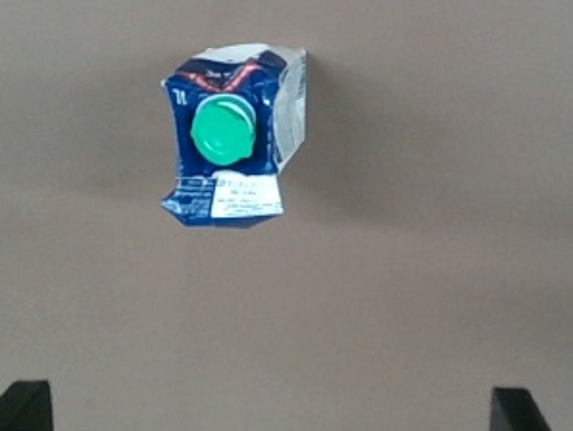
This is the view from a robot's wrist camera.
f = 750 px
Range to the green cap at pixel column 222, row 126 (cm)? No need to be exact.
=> 37 cm, roughly.
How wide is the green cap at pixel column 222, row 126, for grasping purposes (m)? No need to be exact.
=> Around 0.03 m, I'd say.
